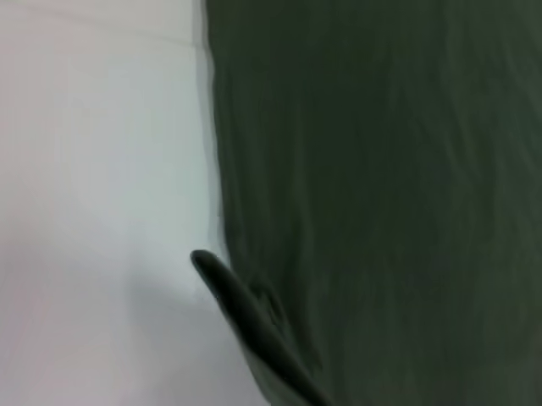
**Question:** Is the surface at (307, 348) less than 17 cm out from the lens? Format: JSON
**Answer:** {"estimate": false}

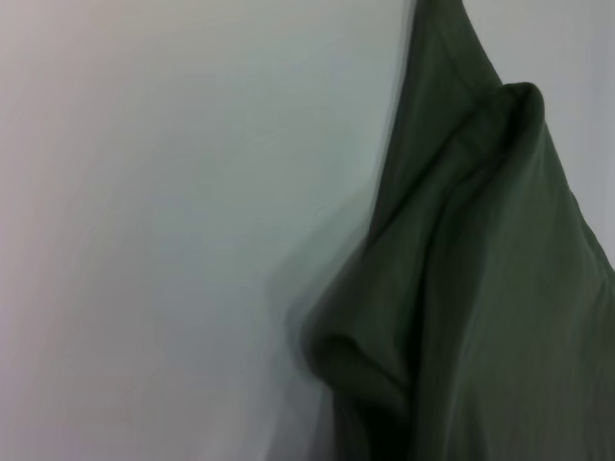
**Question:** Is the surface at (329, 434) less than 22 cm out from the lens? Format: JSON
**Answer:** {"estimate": true}

